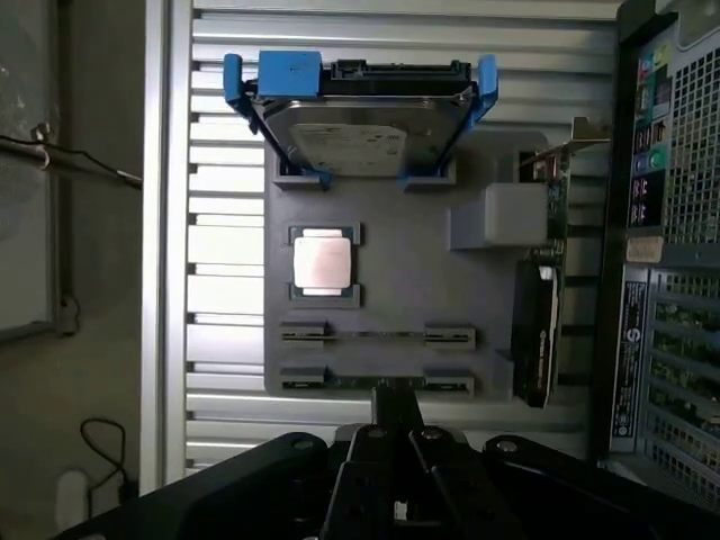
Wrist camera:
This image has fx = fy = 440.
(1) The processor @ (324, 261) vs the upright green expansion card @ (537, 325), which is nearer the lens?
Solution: upright green expansion card
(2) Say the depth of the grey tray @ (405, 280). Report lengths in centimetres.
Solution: 34.1
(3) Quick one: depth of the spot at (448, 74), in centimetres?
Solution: 19.0
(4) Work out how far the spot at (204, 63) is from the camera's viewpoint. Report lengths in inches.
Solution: 13.9
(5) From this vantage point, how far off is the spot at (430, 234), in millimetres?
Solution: 340
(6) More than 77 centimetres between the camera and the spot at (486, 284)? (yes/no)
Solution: No.
